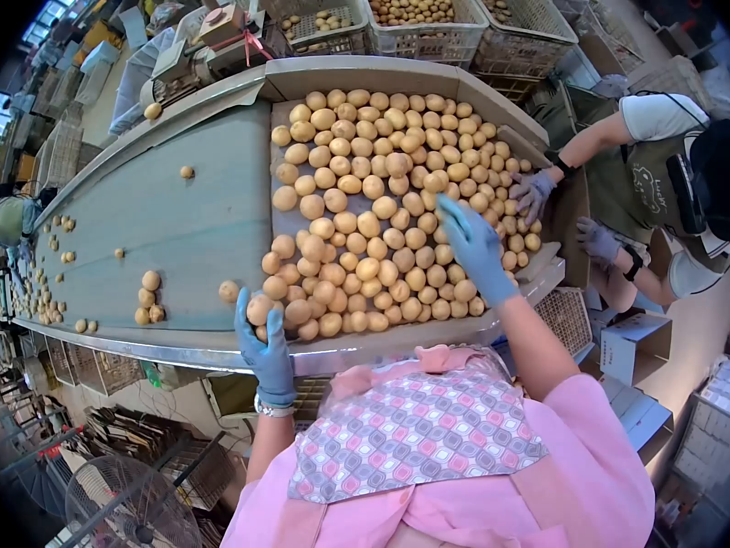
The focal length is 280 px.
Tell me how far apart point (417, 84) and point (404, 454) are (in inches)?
25.35

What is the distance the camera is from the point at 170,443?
1389 mm

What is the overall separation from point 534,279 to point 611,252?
0.827ft

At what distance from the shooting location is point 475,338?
0.523m

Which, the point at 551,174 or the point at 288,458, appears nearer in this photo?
the point at 288,458

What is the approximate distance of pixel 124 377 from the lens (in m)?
0.944

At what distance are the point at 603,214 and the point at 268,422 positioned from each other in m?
1.038

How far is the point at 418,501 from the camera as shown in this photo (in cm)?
15.9

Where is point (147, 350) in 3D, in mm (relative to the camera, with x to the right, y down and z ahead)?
(-511, 173, 489)

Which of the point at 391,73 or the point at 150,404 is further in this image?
the point at 150,404

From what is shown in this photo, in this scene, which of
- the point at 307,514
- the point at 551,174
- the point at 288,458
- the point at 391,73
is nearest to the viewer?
the point at 307,514

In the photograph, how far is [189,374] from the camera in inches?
40.31

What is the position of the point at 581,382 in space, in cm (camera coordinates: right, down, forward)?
(28.8, 14.5, 27.1)

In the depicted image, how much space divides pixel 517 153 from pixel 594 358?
125.0cm

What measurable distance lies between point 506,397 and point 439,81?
23.57 inches

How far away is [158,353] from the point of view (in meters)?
0.482

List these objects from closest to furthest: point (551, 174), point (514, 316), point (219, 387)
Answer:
point (514, 316)
point (551, 174)
point (219, 387)

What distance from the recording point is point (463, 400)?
0.249 m

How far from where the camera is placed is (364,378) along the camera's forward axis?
1.094 ft

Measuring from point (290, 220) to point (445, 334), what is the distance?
1.222ft

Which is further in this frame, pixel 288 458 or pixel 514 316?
pixel 514 316

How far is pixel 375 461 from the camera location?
0.698 ft

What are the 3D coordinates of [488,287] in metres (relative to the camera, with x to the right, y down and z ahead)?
(0.190, 0.020, 0.402)
